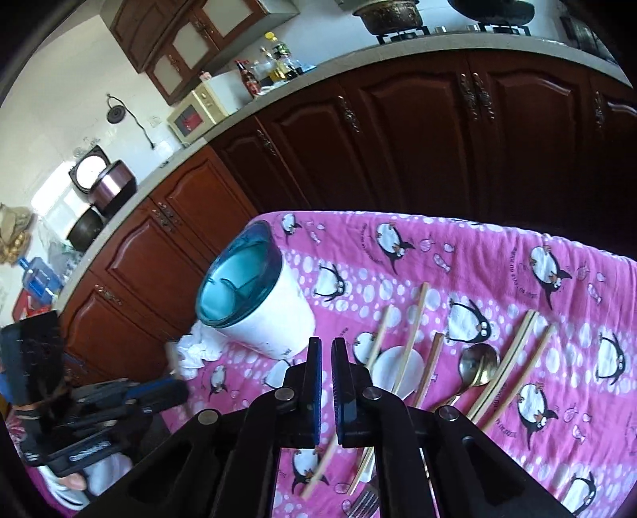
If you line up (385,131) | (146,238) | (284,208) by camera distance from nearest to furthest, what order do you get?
(385,131), (146,238), (284,208)

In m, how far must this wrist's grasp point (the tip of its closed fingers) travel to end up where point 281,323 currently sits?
0.130

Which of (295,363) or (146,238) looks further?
(146,238)

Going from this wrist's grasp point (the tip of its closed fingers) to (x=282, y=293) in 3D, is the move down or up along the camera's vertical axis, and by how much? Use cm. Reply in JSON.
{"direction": "up", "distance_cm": 2.6}

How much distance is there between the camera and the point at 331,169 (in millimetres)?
908

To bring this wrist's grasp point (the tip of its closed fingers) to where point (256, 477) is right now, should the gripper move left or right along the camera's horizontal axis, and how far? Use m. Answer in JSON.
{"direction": "left", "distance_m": 0.017}

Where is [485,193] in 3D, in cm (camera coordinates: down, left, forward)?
(-30.9, -56.1, 66.0)

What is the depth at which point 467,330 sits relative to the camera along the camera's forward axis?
0.219 meters

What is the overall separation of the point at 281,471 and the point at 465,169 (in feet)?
2.888

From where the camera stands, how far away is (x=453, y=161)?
2.093 ft

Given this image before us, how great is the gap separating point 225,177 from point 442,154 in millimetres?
1046

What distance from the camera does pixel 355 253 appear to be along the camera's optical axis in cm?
32.5

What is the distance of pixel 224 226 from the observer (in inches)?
47.53

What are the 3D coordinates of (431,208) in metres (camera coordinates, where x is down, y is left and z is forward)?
(-0.287, -0.424, 0.845)

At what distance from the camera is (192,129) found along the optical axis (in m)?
1.167

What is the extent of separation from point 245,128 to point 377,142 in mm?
569

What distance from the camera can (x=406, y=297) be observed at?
0.274 metres

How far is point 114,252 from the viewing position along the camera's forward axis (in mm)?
765

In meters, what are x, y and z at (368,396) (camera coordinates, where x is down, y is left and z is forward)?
(0.040, -0.017, 0.079)

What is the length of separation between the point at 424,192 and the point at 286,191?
64.7 centimetres

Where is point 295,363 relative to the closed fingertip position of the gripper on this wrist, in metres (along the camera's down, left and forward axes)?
(0.063, 0.033, 0.164)

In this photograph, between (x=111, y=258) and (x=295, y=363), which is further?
(x=111, y=258)

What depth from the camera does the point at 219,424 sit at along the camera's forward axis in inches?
2.62

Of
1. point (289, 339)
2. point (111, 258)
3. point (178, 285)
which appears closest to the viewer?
point (289, 339)

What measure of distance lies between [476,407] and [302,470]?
0.592 ft

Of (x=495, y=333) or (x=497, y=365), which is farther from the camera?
(x=495, y=333)

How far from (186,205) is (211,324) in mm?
1039
